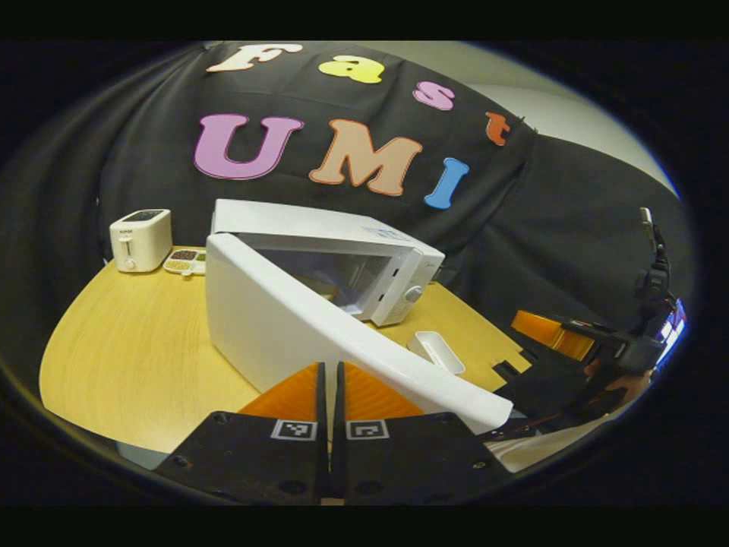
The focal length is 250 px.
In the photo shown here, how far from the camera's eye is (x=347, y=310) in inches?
20.30

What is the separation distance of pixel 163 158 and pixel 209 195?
0.731 feet

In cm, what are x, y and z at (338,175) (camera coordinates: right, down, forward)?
(-7.7, -36.5, 73.0)

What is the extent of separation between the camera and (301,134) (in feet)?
1.988

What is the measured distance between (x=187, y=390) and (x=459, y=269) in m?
1.277

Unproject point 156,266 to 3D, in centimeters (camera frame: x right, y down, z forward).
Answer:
(-51.5, -2.4, 44.1)

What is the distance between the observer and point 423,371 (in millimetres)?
137

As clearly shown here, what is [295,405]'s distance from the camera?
8.9 cm

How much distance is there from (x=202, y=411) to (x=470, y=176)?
1.125 m

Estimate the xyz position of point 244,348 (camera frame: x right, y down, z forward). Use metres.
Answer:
(-0.137, 0.099, 0.243)

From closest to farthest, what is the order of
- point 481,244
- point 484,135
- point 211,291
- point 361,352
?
point 361,352, point 211,291, point 484,135, point 481,244

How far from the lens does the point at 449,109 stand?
68.4 centimetres

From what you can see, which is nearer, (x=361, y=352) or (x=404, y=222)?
(x=361, y=352)

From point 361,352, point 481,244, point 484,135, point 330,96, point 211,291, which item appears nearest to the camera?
point 361,352

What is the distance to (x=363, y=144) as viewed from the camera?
704 mm

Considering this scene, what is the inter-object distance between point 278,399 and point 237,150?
0.749 metres

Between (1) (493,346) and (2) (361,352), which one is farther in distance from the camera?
(1) (493,346)

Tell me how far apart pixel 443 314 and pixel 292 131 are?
2.574 ft

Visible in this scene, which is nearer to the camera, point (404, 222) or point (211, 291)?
point (211, 291)

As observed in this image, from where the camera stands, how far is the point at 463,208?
908 millimetres

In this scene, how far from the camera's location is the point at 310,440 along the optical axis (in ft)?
0.203

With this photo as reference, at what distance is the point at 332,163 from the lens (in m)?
0.700

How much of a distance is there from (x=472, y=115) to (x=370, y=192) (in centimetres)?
58.3
